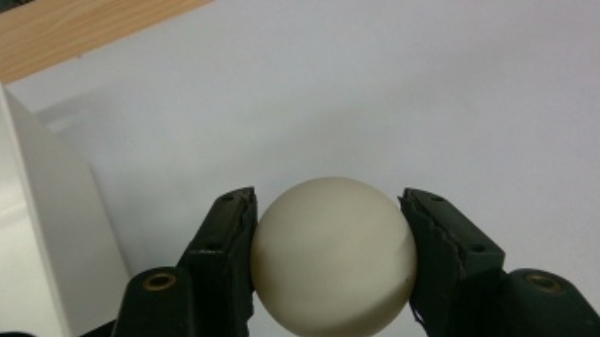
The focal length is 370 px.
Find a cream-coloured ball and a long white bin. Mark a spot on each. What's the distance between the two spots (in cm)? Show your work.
Cream-coloured ball: pixel (332, 246), depth ≈ 8.7 cm
Long white bin: pixel (30, 275), depth ≈ 23.7 cm
Offset in the image plane ≈ 18.1 cm
Depth offset = 23.7 - 8.7 = 15.0 cm
Total distance = √(offset in the image plane² + depth offset²) = √(18.1² + 15.0²) = 23.5 cm
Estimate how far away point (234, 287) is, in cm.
7.9
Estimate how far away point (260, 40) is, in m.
0.288
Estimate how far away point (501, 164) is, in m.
0.257
